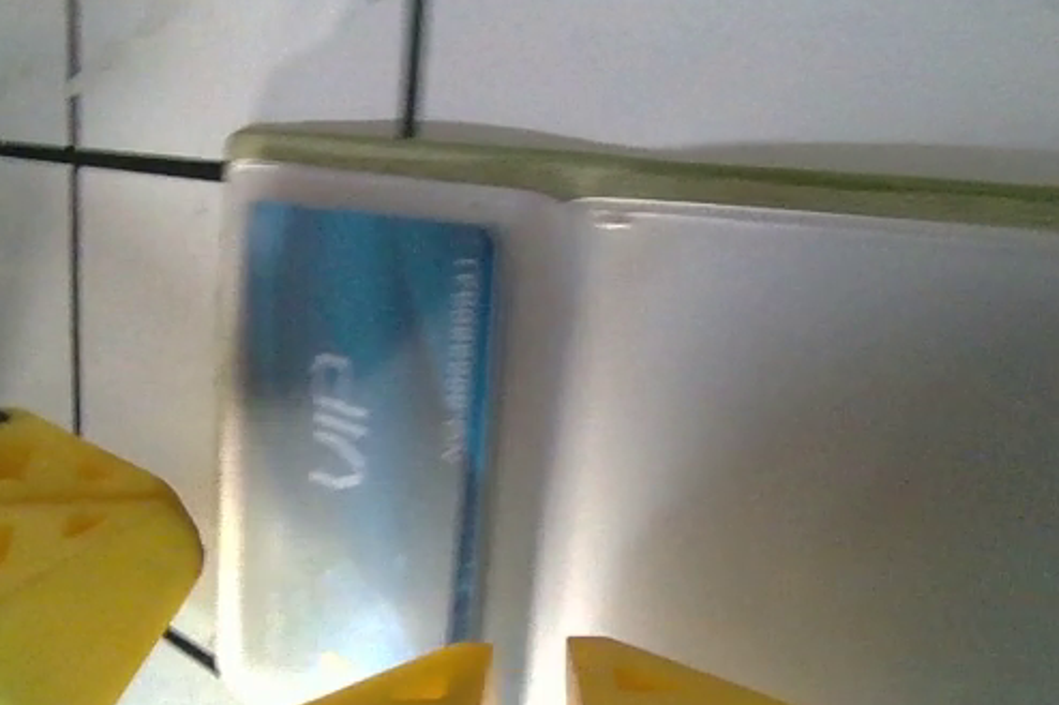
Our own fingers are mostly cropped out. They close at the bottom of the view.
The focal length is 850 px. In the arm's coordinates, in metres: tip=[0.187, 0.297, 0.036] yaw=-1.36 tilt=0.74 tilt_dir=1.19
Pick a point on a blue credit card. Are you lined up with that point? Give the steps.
Blue credit card: pixel (365, 376)
Going straight down, the gripper lands at: (606, 638)
Offset right in the image ≈ -0.037 m
Offset up in the image ≈ 0.032 m
Image right, in the arm's axes = (cos(yaw), sin(yaw)) = (cos(-1.36), sin(-1.36)) = (0.209, -0.978)
Image up, in the arm's axes = (-sin(yaw), cos(yaw)) = (0.978, 0.209)
Move = offset right * image right + offset up * image up = -0.037 * (0.209, -0.978) + 0.032 * (0.978, 0.209) = (0.024, 0.043) m
Target = tip + move = (0.187, 0.297) + (0.024, 0.043) = (0.211, 0.340) m
Distance to move = sqrt(0.024^2 + 0.043^2) = 0.049 m
Lined up (within 0.02 m)? 0.049 >= 0.02, so no
